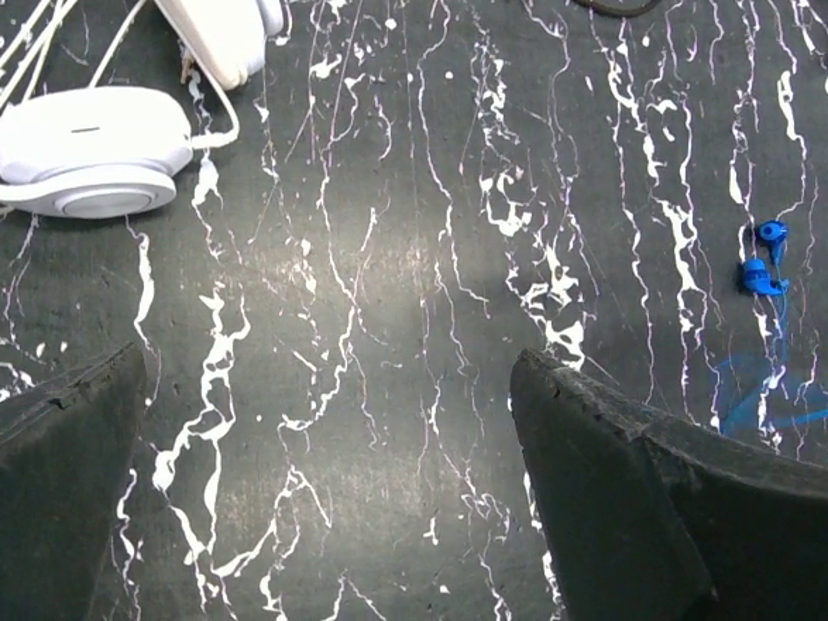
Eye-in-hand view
Sliding the white headphones away from the blue plug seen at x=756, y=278? Push it left or right, as the camera sees it?
=> left
Suppose a sound pulse were emitted from the camera. Which would it hit sooner, the white headphones or the blue plug?
=> the white headphones
Reading the scene right to left like a line of text, which comes first, the blue plug or the white headphones?
=> the blue plug
Sorting objects by depth in ascending order, with depth measured from the camera, which comes last, the white headphones or the blue plug?
=> the blue plug
After turning the picture upside down, would the white headphones end up nearer the bottom edge than the blue plug?
=> yes
